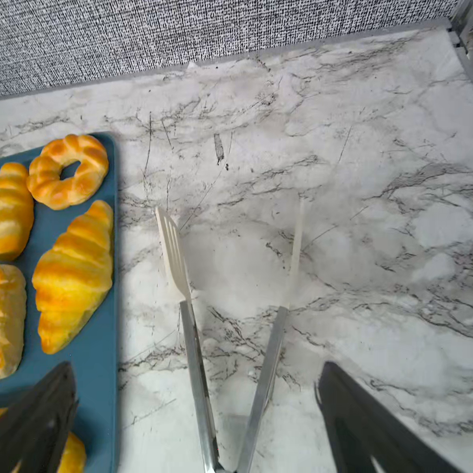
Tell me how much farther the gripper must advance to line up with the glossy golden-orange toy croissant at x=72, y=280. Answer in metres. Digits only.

0.137

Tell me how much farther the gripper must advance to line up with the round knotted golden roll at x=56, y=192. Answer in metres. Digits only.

0.238

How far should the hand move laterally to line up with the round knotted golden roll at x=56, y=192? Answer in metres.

left: 0.165

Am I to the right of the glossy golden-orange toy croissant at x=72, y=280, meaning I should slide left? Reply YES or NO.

YES

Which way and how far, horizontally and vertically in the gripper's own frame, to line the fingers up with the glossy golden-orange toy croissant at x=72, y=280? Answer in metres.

left: 0.114, down: 0.062

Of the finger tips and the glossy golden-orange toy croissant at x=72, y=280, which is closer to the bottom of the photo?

the finger tips

